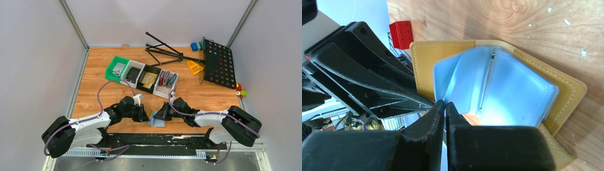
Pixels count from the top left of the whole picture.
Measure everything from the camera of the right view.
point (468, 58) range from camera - 13.7 cm
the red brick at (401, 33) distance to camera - 35.2 cm
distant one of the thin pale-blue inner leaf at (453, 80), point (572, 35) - the thin pale-blue inner leaf at (453, 80)
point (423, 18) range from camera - 28.5 cm
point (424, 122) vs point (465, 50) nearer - point (424, 122)
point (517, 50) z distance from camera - 12.7 cm
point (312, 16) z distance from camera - 14.5 cm
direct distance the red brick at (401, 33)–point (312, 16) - 21.4 cm
